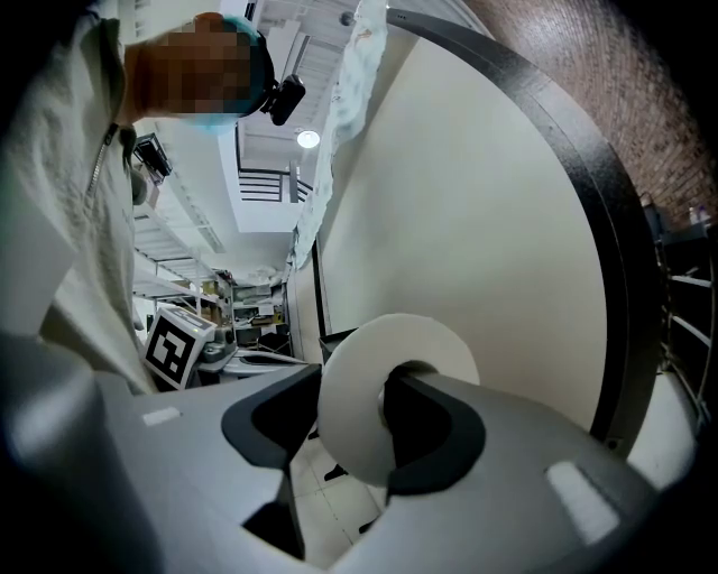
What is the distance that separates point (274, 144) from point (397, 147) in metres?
4.76

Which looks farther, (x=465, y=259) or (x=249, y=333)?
(x=249, y=333)

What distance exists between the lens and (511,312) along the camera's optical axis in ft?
0.32

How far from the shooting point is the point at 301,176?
328.1 centimetres

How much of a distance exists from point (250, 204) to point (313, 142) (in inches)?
89.78

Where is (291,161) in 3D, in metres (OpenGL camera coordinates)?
(-1.426, 2.655, -3.092)

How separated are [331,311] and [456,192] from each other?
72.0 cm

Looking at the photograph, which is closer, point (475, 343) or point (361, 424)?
point (361, 424)

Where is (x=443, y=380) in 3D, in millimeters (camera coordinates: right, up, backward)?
(40, -44, -66)

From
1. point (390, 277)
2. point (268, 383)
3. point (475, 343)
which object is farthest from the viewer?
point (390, 277)

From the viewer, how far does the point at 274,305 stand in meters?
3.20

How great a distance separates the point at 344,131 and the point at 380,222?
0.765 ft

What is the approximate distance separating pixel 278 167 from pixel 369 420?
4.35 meters

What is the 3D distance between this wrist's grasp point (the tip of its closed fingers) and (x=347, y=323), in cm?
43.5

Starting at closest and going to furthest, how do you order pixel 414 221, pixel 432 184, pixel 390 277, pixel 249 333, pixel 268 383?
1. pixel 268 383
2. pixel 432 184
3. pixel 414 221
4. pixel 390 277
5. pixel 249 333

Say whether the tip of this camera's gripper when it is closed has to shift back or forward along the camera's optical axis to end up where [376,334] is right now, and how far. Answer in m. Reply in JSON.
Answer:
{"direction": "back", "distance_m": 0.023}

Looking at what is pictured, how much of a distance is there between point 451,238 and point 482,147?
0.08 meters

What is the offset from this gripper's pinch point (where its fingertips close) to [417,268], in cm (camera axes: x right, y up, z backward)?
(8.0, 7.1, -8.9)

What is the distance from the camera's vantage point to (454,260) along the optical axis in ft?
0.47

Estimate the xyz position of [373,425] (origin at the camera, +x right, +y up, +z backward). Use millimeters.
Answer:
(8, -73, -72)

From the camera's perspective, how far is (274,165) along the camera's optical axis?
307.7 cm

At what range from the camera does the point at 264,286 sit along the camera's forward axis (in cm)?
316.6

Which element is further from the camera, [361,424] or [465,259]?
[465,259]

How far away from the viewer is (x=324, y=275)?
2.767ft

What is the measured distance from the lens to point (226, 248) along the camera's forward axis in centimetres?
270.6

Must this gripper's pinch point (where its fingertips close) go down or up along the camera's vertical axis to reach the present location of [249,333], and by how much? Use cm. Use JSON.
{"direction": "down", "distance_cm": 93.5}

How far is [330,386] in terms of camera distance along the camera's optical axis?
75 millimetres
